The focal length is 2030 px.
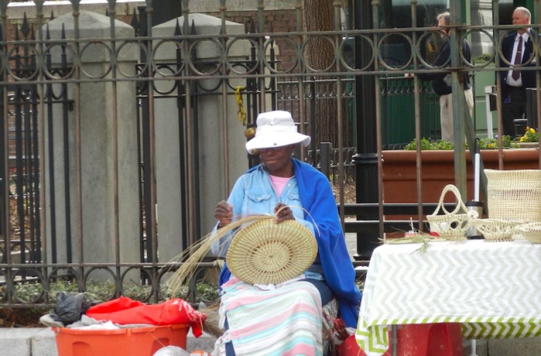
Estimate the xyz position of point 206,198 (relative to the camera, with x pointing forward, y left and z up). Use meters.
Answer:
(13.26, 0.42, -0.13)

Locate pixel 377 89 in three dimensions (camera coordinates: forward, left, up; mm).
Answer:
(11383, -602, 499)

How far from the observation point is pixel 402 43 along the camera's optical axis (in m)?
26.3

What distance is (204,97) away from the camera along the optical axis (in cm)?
1320

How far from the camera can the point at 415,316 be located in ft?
29.0

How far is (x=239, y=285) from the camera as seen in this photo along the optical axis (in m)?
10.2

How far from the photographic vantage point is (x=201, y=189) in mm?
13305

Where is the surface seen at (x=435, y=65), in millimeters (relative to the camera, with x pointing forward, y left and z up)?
(12062, -983, 667)

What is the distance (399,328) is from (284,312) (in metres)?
0.58

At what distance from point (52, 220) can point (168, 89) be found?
143 cm

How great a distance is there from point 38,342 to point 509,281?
377 cm

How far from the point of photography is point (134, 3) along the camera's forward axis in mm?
27656

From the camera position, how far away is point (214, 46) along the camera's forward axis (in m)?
13.0

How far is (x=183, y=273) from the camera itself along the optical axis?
11.4 m

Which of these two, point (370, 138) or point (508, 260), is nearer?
point (508, 260)

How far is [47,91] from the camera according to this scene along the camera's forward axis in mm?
12766

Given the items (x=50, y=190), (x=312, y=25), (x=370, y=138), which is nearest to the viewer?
(x=50, y=190)

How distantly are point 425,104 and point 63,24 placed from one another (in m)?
12.1

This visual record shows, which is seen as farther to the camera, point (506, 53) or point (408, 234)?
point (506, 53)

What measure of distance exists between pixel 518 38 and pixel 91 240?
5.95m

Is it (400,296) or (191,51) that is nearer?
(400,296)

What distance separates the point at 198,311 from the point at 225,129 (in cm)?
119

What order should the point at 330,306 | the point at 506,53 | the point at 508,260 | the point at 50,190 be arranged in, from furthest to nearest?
the point at 506,53 → the point at 50,190 → the point at 330,306 → the point at 508,260
